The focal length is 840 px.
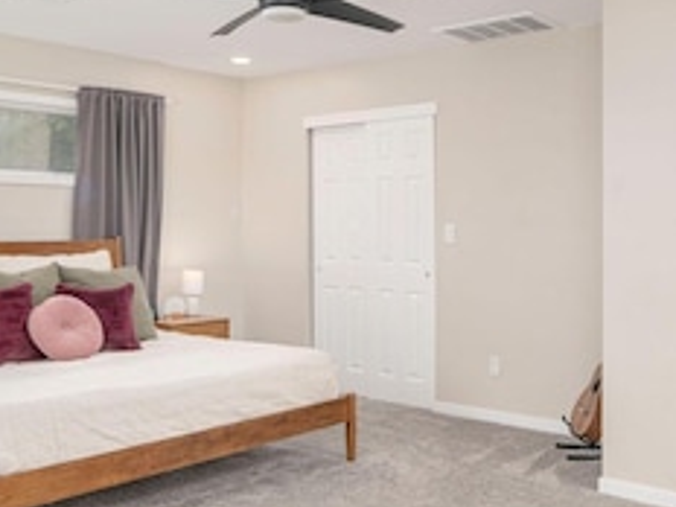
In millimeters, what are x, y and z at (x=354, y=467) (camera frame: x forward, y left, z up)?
(4349, -101, -1104)

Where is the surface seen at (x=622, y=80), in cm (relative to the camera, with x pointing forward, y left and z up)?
(374, -131, 79)

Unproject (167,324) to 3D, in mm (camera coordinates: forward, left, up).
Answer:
(5621, 1083, -466)

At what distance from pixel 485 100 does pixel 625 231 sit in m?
1.86

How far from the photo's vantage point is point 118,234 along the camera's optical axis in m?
5.91

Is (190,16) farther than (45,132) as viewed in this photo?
No

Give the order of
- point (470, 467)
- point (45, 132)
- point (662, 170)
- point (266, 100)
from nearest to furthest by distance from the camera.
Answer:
1. point (662, 170)
2. point (470, 467)
3. point (45, 132)
4. point (266, 100)

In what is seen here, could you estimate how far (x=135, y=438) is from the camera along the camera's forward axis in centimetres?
356

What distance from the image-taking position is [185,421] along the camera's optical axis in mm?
3754

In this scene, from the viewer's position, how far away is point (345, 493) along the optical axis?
3922 millimetres

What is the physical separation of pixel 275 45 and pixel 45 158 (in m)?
1.67

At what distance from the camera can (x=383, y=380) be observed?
6.04m

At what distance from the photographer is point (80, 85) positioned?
5.76 m

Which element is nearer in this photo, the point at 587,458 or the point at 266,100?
the point at 587,458

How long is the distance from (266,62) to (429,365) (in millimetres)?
2469

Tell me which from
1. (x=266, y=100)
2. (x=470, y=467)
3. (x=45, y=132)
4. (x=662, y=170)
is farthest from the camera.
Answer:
(x=266, y=100)

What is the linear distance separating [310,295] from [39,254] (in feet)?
6.51

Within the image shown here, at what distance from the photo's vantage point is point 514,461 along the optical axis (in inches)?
173

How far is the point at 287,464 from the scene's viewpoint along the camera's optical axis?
174 inches

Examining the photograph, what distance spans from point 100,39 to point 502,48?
2553 millimetres

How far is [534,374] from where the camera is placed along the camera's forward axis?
515 cm

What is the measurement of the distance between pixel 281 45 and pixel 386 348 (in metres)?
2.21

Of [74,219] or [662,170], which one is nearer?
[662,170]
